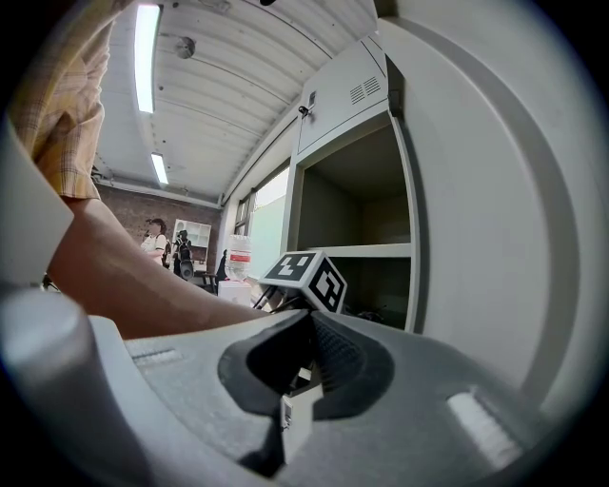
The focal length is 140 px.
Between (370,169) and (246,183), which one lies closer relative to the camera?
(370,169)

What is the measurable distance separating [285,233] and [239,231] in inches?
141.73

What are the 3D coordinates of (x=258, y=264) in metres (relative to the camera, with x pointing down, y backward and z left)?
(0.426, -2.501, 0.863)

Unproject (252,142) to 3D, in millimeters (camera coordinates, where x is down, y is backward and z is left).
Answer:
(-1667, -2056, 900)

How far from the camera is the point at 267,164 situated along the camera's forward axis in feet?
7.255

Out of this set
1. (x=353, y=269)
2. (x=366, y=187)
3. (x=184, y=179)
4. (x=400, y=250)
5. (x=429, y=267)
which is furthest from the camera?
(x=184, y=179)

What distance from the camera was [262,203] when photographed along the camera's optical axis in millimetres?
2789

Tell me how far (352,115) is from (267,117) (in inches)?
82.38

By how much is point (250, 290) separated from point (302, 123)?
1398mm

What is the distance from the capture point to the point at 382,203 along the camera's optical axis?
56.2 cm

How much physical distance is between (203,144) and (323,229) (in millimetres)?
2940

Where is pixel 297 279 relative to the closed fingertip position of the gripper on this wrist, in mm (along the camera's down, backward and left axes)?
(-15, -34, 2)

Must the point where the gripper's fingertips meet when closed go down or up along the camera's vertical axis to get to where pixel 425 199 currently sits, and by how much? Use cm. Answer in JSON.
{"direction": "up", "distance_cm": 10.1}

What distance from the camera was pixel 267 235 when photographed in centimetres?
235.3

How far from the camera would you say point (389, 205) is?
21.16 inches

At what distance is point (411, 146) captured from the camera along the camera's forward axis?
145 millimetres

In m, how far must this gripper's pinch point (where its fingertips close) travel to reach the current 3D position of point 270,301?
0.072

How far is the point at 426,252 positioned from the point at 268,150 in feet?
7.675

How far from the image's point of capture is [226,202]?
3800 millimetres

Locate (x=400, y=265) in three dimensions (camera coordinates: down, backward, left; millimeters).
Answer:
(91, -474, -348)

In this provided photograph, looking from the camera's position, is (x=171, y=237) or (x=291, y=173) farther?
(x=171, y=237)

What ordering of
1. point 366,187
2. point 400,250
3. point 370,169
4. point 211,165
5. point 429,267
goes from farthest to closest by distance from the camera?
point 211,165, point 366,187, point 370,169, point 400,250, point 429,267

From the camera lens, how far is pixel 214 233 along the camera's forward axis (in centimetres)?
390.8

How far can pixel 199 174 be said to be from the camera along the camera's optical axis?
283.2cm

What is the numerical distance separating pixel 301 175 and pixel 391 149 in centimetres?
22.4

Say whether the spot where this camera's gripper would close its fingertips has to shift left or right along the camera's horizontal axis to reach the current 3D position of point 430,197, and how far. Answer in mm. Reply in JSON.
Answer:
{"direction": "right", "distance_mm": 145}

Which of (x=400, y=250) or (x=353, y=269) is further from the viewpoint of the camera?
(x=353, y=269)
